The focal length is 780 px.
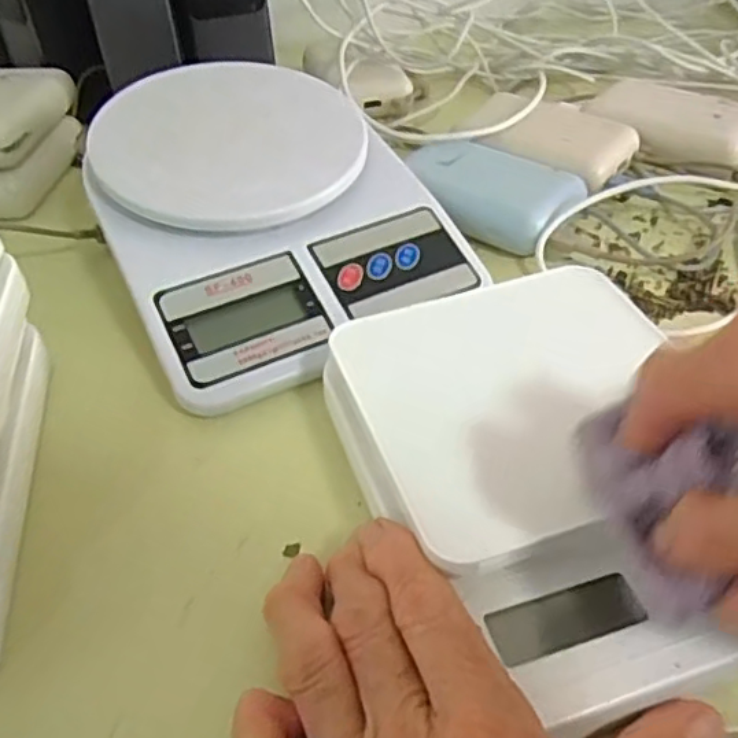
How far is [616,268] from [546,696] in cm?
23.8

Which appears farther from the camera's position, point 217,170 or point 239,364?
point 217,170

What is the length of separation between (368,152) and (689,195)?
186 millimetres

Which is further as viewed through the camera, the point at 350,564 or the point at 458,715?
the point at 350,564

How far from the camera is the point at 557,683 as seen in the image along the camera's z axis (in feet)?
0.72

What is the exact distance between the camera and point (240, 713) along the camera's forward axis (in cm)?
22.5

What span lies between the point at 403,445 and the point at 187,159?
0.688 feet

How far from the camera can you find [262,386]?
33.4 cm

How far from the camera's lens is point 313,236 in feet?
1.24

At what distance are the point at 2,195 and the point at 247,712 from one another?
36.4cm

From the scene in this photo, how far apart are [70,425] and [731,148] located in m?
0.39

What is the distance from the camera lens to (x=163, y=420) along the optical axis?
338 mm

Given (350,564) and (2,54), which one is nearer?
(350,564)

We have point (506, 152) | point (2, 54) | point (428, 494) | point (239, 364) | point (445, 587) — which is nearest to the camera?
point (445, 587)

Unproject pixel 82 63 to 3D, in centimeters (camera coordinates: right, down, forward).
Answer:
(-19.8, -21.2, 53.8)

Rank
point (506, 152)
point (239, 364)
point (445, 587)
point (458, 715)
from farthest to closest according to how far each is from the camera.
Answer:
point (506, 152) > point (239, 364) > point (445, 587) > point (458, 715)

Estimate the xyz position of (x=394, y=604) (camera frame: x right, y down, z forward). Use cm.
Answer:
(0.7, 6.9, 22.8)

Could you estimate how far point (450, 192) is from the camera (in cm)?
41.5

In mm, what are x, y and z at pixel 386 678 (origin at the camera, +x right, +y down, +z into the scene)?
(5, 86, 216)

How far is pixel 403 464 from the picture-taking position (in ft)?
0.86

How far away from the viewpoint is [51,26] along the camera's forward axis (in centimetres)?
52.4

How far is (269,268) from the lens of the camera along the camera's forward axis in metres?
0.36

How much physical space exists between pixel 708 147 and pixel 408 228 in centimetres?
19.9
